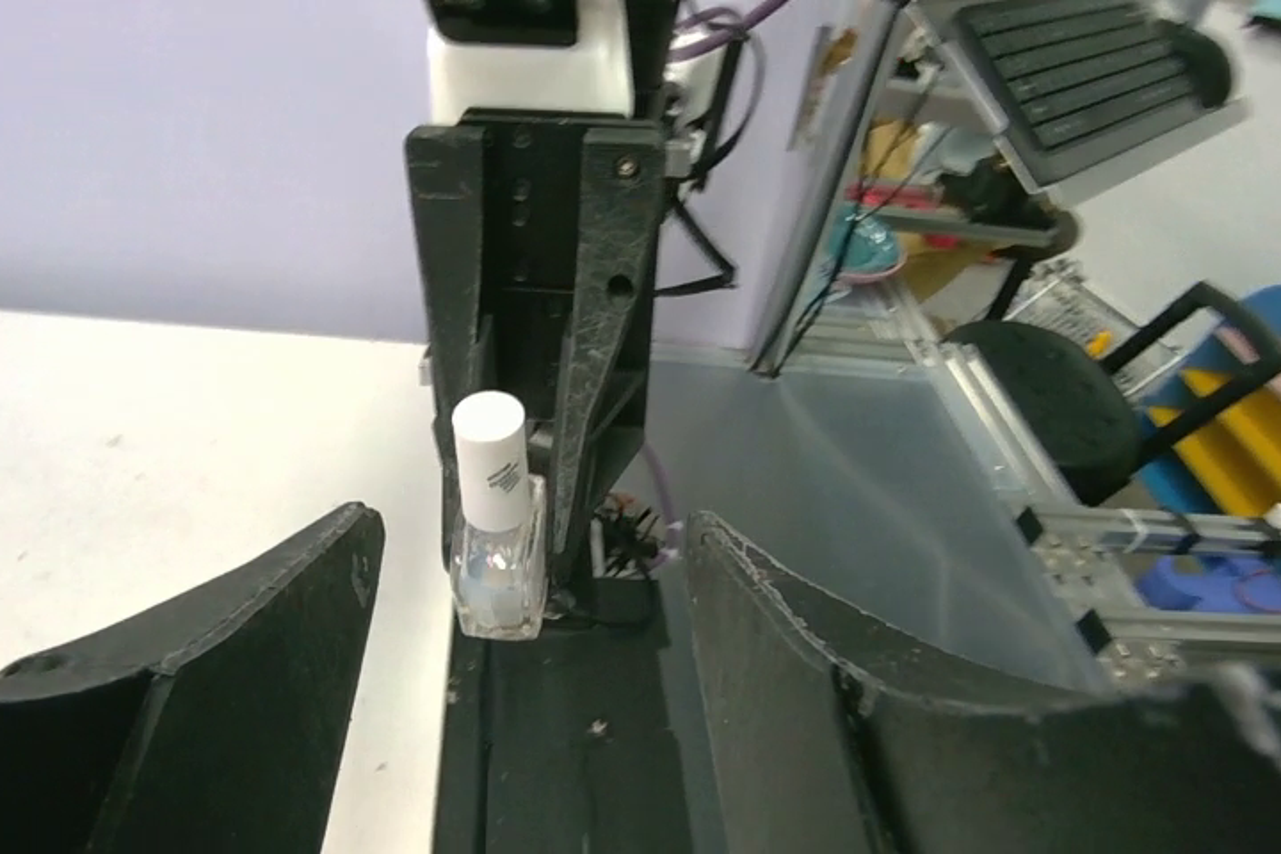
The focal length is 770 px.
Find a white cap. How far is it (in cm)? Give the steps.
Pixel: (488, 418)
Opposite edges: (457, 464), (526, 458)
Apparent span = √((526 - 457)² + (464 - 458)²) = 69 px
Real span ≈ 1.5 cm
Distance from the camera = focal length · real span / apparent span = 770 · 1.5 / 69 = 16.7 cm
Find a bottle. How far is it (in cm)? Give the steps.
Pixel: (499, 573)
Opposite edges: (461, 515), (545, 515)
Apparent span = 545 - 461 = 84 px
Real span ≈ 2.1 cm
Distance from the camera = focal length · real span / apparent span = 770 · 2.1 / 84 = 19.2 cm
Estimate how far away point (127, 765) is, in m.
0.064
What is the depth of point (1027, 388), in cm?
102.6
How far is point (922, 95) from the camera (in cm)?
71.4
